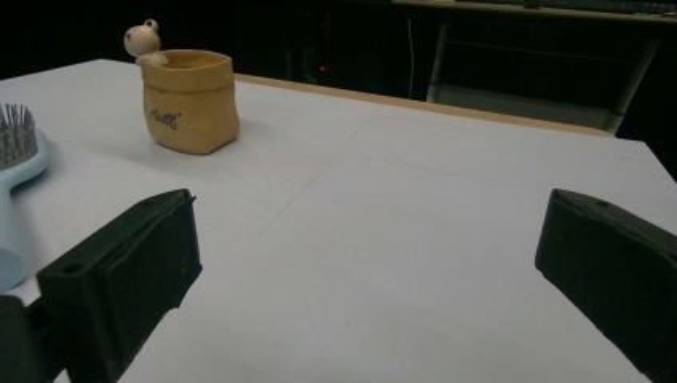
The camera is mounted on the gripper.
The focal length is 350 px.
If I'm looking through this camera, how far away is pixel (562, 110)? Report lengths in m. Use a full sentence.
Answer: Pixel (562, 110) lies at roughly 1.523 m from the camera.
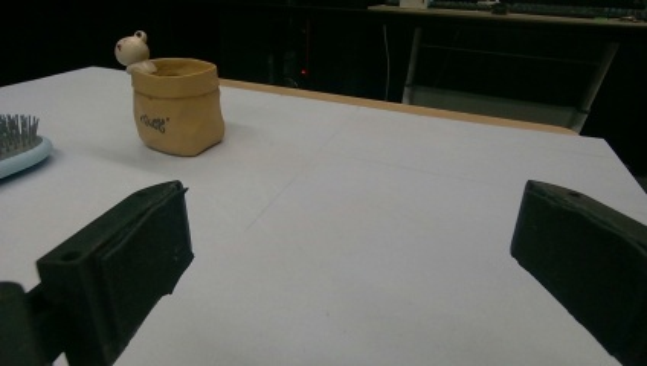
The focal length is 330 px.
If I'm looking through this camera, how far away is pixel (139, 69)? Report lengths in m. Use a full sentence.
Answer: Pixel (139, 69) lies at roughly 0.285 m from the camera.
